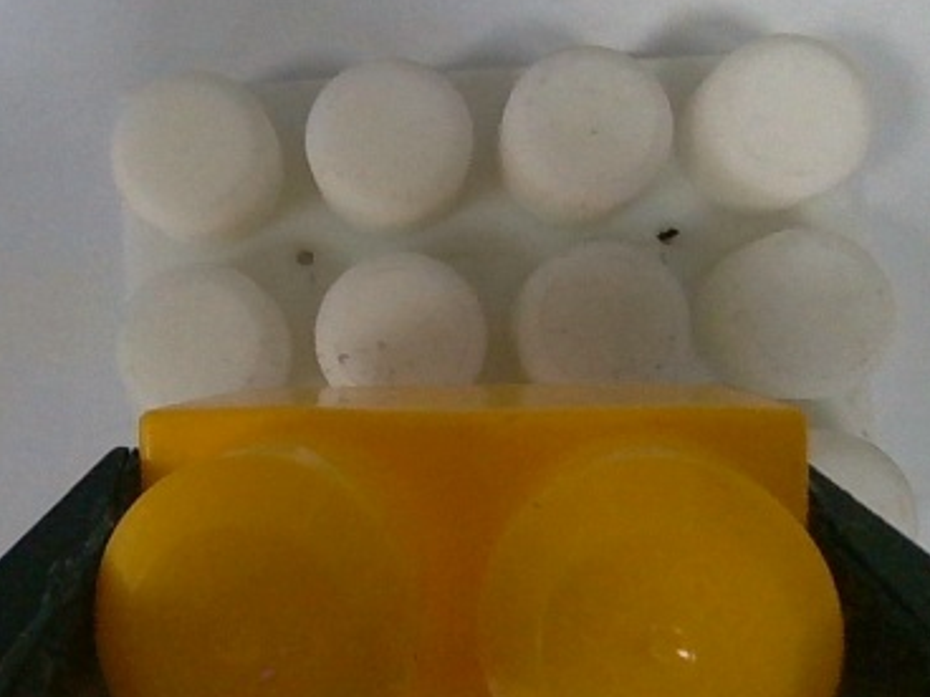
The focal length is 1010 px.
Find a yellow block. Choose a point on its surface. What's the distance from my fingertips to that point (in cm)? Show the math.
Where the fingertips would meet: pixel (457, 490), depth: about 10.2 cm
Yellow block: pixel (577, 571), depth: about 7.2 cm
Ahead = object depth - fingertip depth = 7.2 - 10.2 = -3.0 cm
Right of the fingertips: about 0.6 cm
Down from the fingertips: about 0.0 cm
Straight-line distance = sqrt(ahead^2 + right^2 + down^2) = sqrt((-3.0)^2 + 0.6^2 + 0.0^2) = 3.1 cm
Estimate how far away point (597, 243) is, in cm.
16.0
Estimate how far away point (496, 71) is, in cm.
18.0
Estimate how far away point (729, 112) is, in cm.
16.3
